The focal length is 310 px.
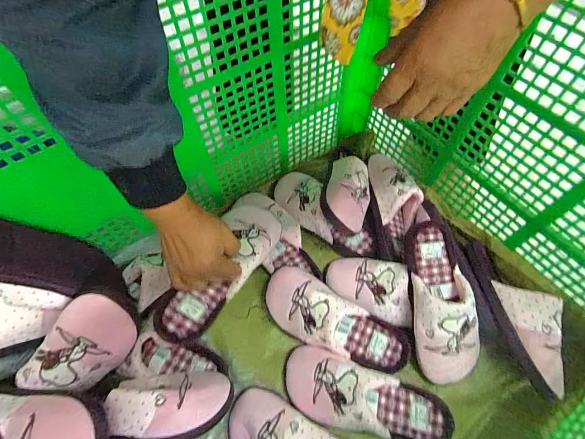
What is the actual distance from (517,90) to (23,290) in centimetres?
66.6

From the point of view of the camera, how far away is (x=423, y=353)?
1.528 feet

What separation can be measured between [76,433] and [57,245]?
0.232 meters

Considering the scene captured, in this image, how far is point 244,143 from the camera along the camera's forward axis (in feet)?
1.831

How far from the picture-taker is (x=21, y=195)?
0.387 meters

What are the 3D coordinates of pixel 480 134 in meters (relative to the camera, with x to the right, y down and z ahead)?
(0.286, -0.129, 0.478)

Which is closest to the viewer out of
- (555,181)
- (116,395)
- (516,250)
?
(116,395)

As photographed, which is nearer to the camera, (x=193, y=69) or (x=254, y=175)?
(x=193, y=69)

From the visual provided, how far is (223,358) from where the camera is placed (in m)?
0.506

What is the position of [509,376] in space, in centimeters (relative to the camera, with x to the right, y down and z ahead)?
(34.5, 24.9, 49.8)

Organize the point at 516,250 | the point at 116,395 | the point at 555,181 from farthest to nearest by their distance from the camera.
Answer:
the point at 516,250 → the point at 555,181 → the point at 116,395

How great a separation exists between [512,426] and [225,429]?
1.371 ft

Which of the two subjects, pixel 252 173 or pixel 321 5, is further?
pixel 252 173

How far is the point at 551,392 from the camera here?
0.418 meters

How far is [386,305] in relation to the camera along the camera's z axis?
1.670 ft

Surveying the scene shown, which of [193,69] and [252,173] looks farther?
[252,173]

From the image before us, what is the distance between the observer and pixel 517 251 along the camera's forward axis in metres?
0.527

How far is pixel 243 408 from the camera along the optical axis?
1.493 feet

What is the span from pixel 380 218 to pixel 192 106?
0.367 meters

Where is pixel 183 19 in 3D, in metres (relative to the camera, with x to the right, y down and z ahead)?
(-0.124, -0.227, 0.358)

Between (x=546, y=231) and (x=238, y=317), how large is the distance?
1.657 ft

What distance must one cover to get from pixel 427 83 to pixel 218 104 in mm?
305

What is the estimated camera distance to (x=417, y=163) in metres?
0.618
